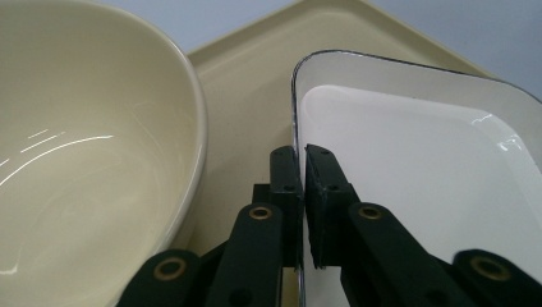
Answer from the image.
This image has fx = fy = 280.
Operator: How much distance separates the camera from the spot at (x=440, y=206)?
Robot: about 12 centimeters
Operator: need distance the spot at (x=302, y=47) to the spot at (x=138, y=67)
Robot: about 12 centimeters
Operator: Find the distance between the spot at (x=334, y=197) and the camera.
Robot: about 8 centimeters
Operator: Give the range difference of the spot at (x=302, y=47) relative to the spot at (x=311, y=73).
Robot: about 6 centimeters
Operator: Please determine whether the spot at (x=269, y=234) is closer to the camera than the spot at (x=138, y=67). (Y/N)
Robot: Y
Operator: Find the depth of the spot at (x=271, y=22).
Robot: about 19 centimeters
